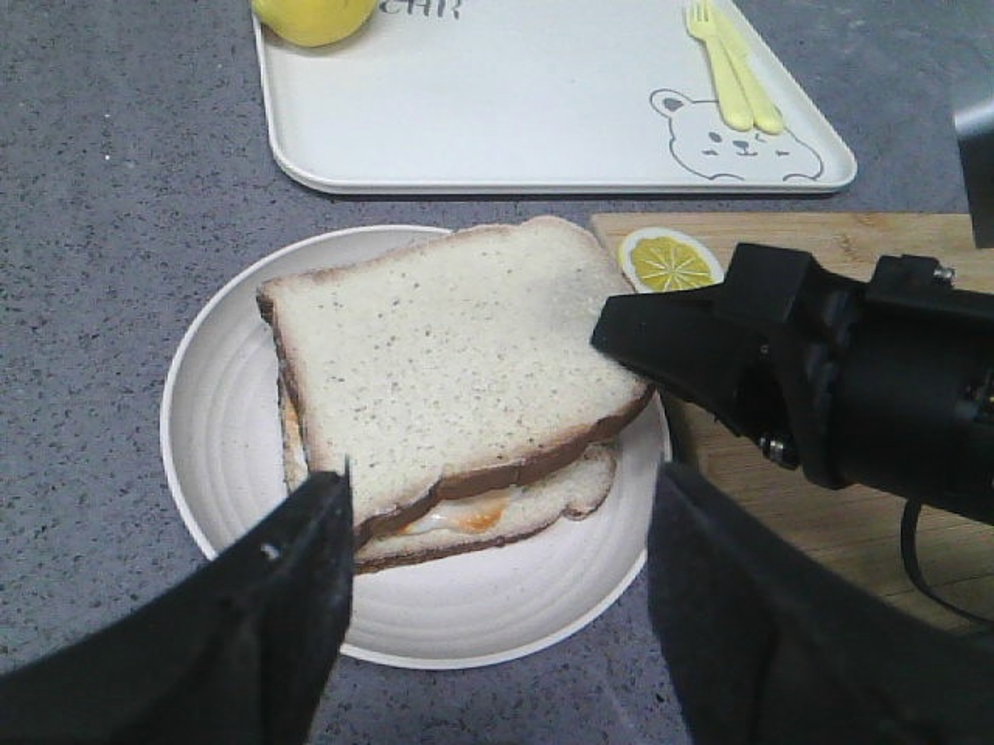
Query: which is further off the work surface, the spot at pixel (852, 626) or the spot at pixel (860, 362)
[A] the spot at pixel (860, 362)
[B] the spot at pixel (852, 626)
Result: B
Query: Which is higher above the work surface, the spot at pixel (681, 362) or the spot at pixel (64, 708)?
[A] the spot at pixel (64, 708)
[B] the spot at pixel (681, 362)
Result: A
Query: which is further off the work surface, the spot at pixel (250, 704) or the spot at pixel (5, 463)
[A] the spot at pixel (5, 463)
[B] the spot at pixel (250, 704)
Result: B
